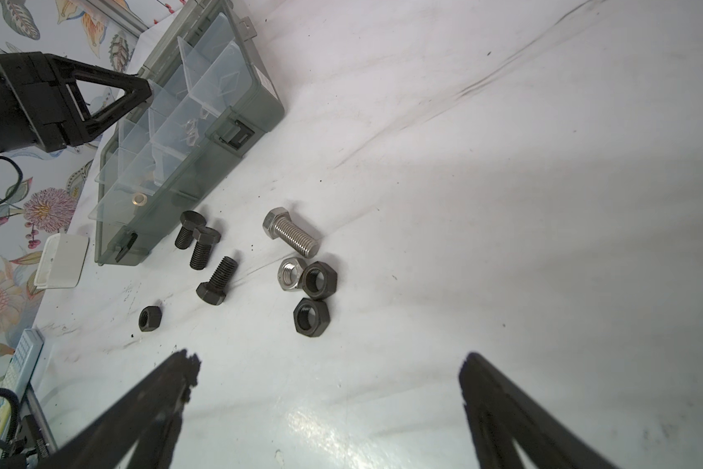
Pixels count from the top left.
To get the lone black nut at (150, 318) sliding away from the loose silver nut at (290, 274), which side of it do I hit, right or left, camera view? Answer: right
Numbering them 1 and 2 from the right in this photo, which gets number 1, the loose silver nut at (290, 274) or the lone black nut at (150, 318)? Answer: the loose silver nut
